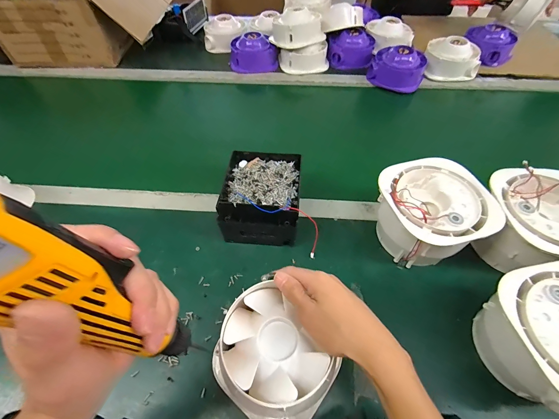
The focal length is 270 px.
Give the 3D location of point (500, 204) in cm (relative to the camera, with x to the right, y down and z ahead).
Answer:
(29.1, -0.7, 35.7)

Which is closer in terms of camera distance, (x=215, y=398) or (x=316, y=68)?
(x=215, y=398)

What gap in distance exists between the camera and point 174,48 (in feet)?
2.734

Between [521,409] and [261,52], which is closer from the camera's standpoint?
[521,409]

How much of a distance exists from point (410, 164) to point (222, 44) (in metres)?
0.712

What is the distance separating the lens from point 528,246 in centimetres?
34.7

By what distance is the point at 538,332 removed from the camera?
0.267 m

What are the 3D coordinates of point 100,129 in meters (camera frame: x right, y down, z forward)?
(-0.604, -0.269, 0.915)

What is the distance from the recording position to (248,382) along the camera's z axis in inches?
9.80

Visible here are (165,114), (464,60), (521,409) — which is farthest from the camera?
(165,114)

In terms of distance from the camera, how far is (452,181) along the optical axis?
388mm

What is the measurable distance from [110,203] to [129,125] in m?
0.480

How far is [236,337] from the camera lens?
0.900ft

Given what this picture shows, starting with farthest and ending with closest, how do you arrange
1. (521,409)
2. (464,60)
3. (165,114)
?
(165,114), (464,60), (521,409)

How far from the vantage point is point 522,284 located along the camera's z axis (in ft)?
0.974

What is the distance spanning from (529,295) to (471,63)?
2.197 feet

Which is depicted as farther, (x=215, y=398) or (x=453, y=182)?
(x=453, y=182)

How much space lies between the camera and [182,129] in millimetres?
905

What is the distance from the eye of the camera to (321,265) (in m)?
0.411

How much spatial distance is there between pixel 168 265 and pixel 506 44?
1.031 metres

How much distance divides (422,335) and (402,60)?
65.8 cm

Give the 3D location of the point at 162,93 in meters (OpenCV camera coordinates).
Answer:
(-0.354, -0.351, 0.824)

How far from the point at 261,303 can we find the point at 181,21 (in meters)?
0.945
